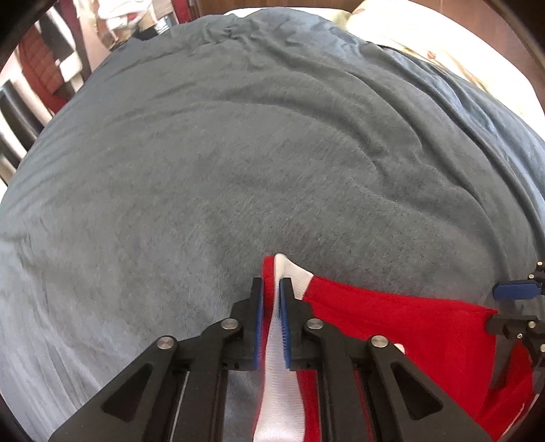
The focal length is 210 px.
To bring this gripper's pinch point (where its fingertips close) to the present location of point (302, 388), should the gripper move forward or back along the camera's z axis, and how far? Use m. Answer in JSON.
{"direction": "back", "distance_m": 0.039}

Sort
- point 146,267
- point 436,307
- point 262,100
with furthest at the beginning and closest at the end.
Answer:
point 262,100 → point 146,267 → point 436,307

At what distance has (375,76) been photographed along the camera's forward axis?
223 millimetres

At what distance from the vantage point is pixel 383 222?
0.472ft

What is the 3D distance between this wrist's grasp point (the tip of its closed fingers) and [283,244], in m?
0.030

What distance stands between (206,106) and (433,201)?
27.6cm

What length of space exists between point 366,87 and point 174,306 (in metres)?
0.304

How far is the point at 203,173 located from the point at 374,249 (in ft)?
0.505

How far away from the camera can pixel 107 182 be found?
7.36 inches

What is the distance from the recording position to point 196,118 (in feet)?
0.705

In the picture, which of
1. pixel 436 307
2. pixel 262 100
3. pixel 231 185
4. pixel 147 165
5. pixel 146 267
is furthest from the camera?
pixel 262 100

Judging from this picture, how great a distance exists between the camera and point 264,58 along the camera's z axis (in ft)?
0.887

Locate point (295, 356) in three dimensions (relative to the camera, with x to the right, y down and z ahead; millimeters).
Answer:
(9, 46, 66)

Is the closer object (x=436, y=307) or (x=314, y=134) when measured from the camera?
(x=436, y=307)

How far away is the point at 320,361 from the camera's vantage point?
6.5 cm

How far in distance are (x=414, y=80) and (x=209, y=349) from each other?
1.397ft

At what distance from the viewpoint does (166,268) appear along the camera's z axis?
14.1 cm

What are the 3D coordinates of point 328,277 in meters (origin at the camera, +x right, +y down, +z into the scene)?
(0.038, 0.030, 0.131)

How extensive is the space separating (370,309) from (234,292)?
8.8cm

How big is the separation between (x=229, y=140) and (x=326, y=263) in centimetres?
14.8

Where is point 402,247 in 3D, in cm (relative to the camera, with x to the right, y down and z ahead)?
(9.9, 1.2, 13.4)

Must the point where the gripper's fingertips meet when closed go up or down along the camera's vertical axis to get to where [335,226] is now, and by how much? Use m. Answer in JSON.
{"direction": "up", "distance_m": 0.038}

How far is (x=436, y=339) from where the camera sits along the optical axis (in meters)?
0.093

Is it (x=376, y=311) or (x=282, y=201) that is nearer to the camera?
(x=376, y=311)

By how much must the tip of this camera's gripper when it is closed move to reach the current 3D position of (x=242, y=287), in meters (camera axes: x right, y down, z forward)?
(-0.018, 0.002, 0.002)

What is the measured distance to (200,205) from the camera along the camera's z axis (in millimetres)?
162

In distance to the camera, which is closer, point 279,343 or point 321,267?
point 279,343
